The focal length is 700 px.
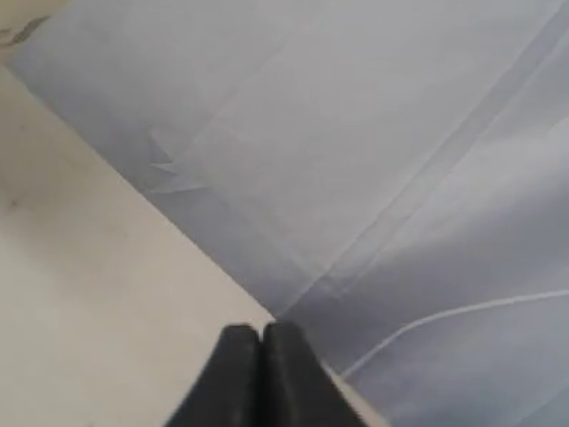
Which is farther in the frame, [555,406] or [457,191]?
[555,406]

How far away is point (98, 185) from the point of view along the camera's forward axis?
630 mm

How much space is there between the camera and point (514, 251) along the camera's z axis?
2.603 feet

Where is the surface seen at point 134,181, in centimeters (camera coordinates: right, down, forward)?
(-17.6, -3.8, 81.5)

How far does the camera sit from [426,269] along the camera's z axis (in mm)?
811

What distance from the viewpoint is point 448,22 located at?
730mm

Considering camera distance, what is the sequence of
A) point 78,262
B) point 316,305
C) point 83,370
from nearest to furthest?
point 83,370
point 78,262
point 316,305

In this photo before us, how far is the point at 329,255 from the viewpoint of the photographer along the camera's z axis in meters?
0.819

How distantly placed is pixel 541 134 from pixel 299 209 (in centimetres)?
27.2

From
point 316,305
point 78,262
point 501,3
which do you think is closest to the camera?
point 78,262

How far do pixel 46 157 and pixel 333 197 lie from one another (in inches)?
13.06

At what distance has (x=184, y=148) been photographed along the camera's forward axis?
79.7 cm

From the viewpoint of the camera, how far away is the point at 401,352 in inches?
33.24

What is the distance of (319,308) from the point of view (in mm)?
841

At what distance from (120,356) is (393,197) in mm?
406

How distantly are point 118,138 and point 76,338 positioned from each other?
0.387 m

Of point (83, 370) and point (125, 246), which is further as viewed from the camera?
point (125, 246)

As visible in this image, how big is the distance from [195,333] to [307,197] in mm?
269

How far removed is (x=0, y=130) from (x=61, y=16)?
0.248 metres

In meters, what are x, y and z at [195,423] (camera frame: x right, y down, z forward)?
(-0.011, 0.025, 0.085)

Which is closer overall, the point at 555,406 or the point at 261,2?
the point at 261,2

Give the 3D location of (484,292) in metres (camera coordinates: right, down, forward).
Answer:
(0.227, 0.089, 0.812)

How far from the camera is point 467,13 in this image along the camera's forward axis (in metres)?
0.726
